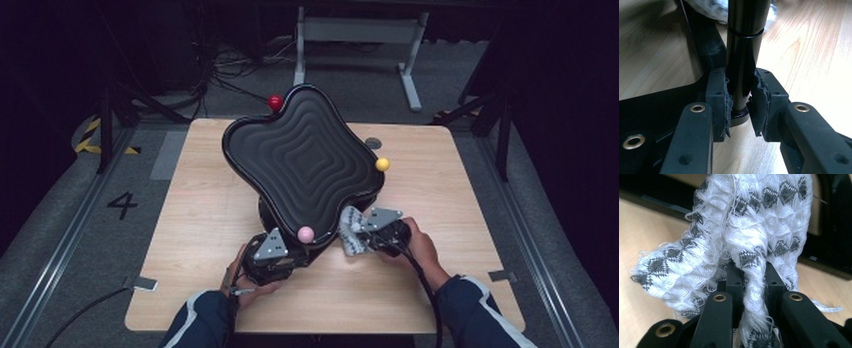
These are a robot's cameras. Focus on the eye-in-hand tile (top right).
Distance, the spot at (621, 57) to the black leg @ (743, 39) in inches? 5.8 inches
Is the distance from the camera to the spot at (709, 55) greater than the distance to the black leg @ (743, 39)? True or false? true
need distance the spot at (621, 80) to the spot at (709, 55)
Use inches. 3.2 inches
Looking at this photo, what's the depth of the spot at (723, 121) in inches? 3.3 inches
